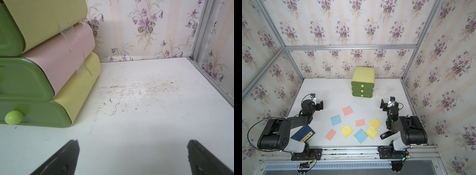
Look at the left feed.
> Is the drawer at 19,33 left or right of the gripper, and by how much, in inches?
left 5.2 inches
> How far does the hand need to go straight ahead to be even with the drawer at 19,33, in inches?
about 3.1 inches
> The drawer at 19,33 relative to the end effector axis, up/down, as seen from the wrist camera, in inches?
up 3.0 inches
